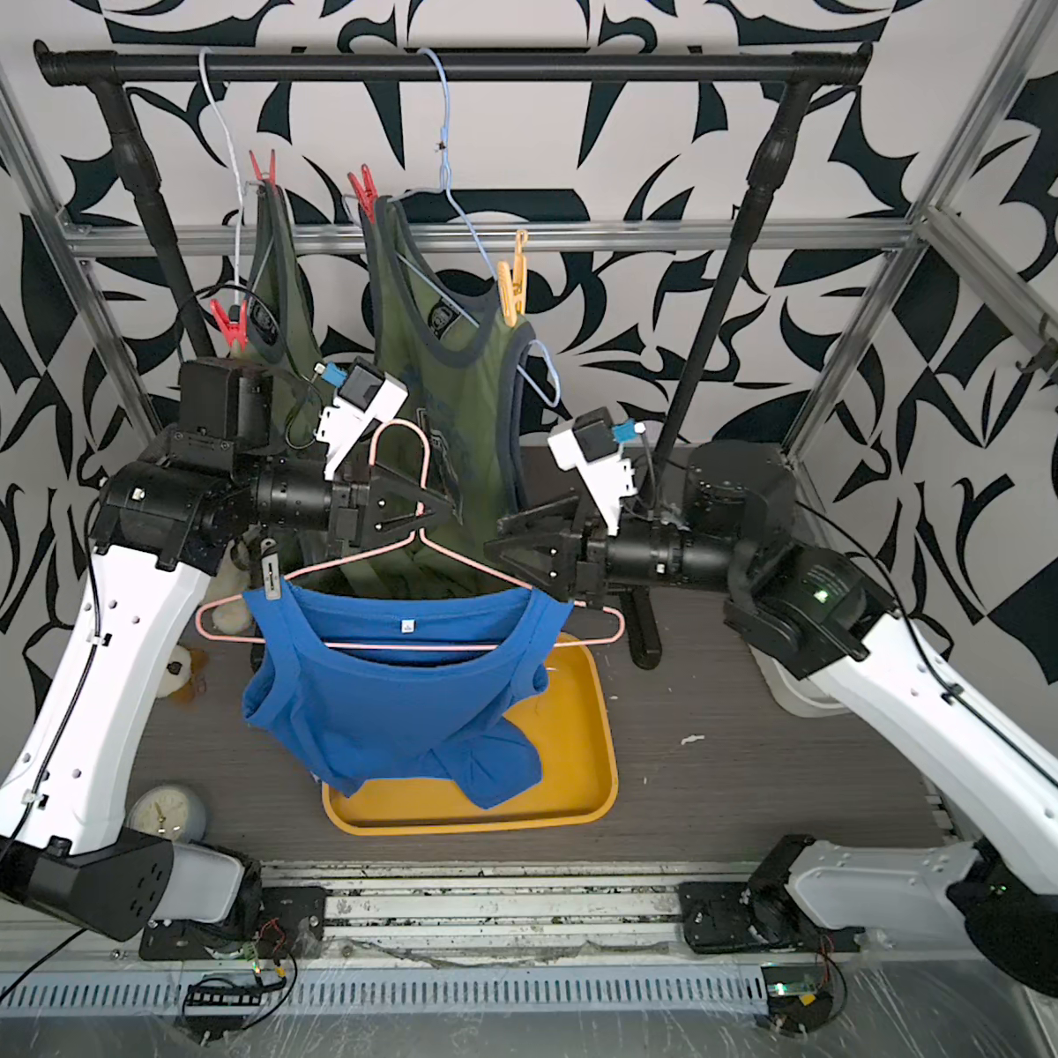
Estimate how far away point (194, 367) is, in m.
0.468
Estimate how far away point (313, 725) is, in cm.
73.2
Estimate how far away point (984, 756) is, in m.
0.409
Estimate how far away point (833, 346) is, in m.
1.111
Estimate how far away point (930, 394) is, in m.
0.936
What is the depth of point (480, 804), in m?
0.833
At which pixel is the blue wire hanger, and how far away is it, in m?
(539, 367), 1.158 m
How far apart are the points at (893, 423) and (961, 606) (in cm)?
29.1
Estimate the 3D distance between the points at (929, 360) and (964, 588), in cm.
31.8
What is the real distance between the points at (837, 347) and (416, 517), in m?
0.908
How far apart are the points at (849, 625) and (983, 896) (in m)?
0.213
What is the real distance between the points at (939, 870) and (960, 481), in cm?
56.8
